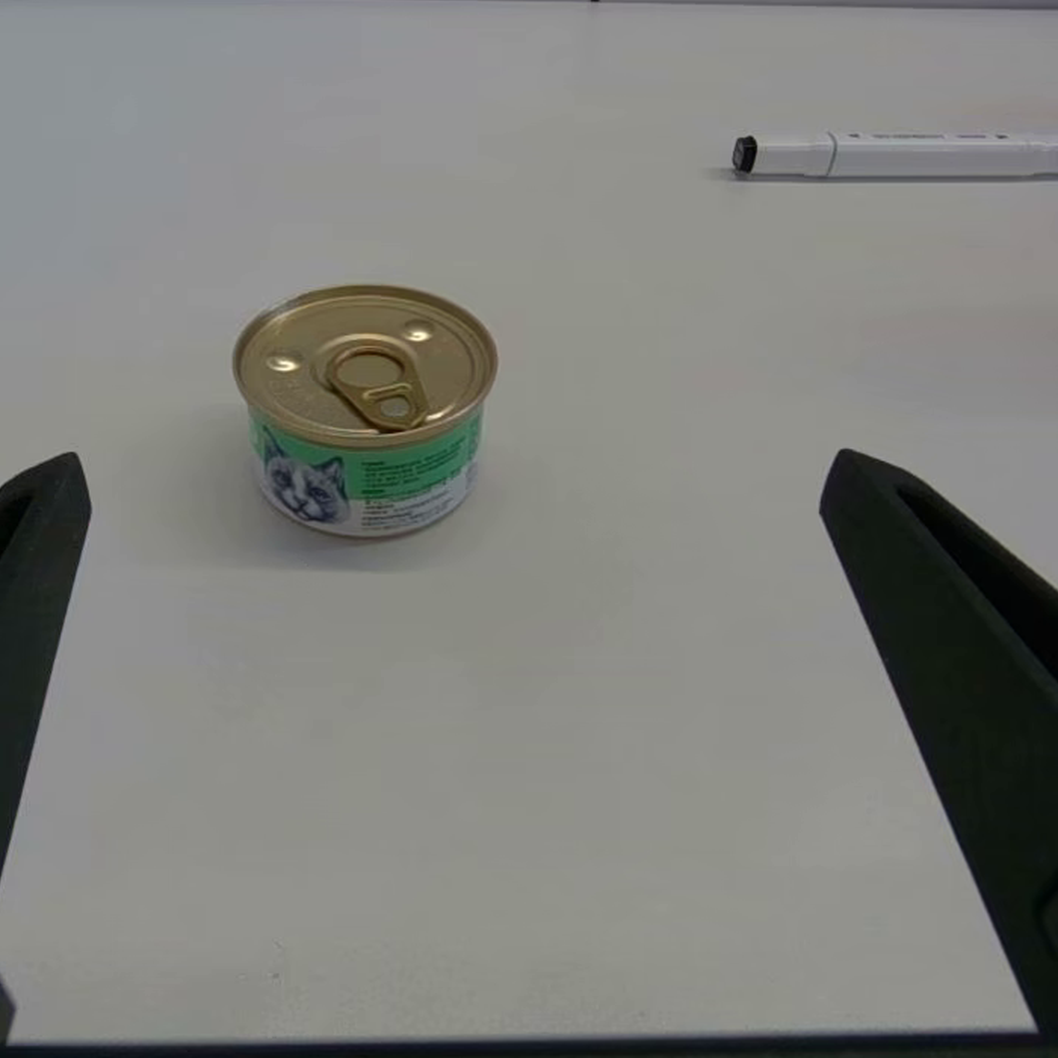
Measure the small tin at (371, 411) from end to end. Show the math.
Physical span ~ 5.4 cm
Endpoints: (250, 411), (481, 411)
Span in pixels = 481 - 250 = 231 px
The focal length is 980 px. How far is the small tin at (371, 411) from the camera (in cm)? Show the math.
Depth = focal length * physical span / span in pixels = 980 * 5.4 / 231 = 22.9 cm
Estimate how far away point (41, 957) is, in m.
0.17
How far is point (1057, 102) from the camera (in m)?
0.46
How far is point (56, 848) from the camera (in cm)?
18.5
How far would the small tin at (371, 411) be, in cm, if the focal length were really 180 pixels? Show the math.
Depth = focal length * physical span / span in pixels = 180 * 5.4 / 231 = 4.2 cm
